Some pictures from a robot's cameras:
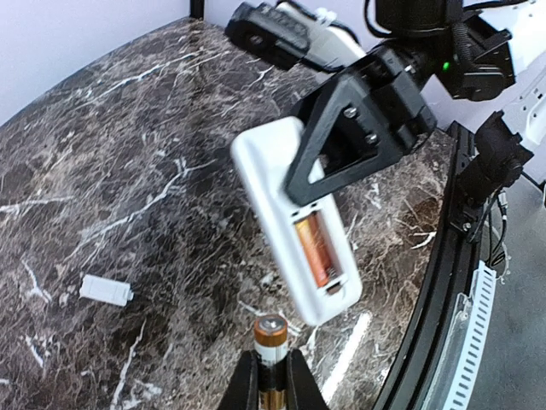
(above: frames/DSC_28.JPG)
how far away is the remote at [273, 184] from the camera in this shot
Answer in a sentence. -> The distance from the camera to the remote at [273, 184] is 0.165 meters.
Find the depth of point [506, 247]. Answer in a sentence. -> The distance between the lens and point [506, 247] is 0.367 meters.
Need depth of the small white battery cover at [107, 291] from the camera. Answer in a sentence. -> The distance from the camera to the small white battery cover at [107, 291] is 0.265 meters.
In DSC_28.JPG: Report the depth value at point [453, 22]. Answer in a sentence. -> The distance from the camera to point [453, 22] is 0.168 meters.
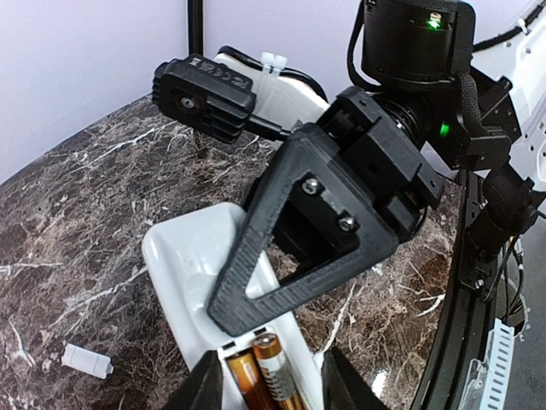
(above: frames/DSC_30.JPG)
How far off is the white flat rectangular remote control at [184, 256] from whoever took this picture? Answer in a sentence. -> The distance from the camera to the white flat rectangular remote control at [184, 256] is 0.109 meters.
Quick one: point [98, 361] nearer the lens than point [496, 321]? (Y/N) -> Y
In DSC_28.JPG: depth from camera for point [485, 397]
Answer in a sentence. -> From the lens, point [485, 397] is about 0.239 meters away.
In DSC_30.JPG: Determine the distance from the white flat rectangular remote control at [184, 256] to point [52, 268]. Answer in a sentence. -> The actual distance between the white flat rectangular remote control at [184, 256] and point [52, 268] is close to 0.312 meters.
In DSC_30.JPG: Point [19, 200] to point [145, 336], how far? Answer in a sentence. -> The real-world distance between point [19, 200] and point [145, 336] is approximately 0.342 meters.
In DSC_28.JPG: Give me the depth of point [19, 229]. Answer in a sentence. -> Point [19, 229] lies at roughly 0.281 meters from the camera.
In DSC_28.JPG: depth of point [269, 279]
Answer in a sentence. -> Point [269, 279] sits 0.303 meters from the camera.
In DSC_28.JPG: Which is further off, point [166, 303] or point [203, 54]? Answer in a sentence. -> Between point [166, 303] and point [203, 54], the object deeper in the scene is point [203, 54].
